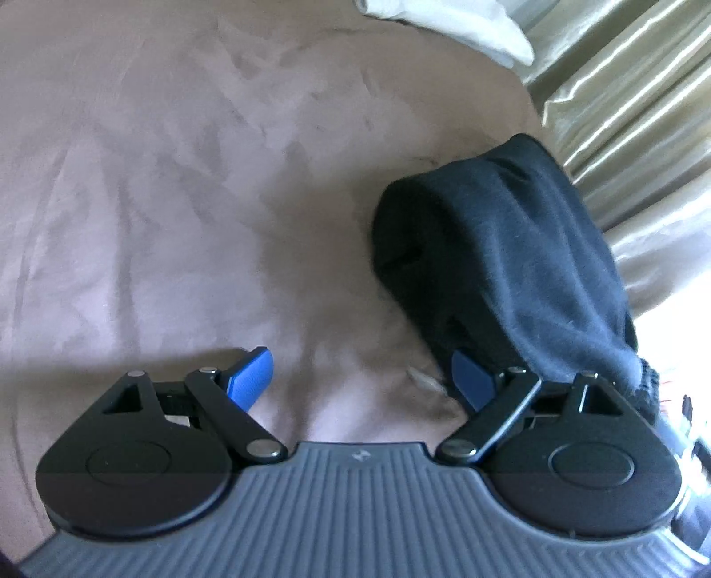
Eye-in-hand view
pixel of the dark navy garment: (502, 248)
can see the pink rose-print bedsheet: no
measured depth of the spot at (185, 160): 7.0 inches
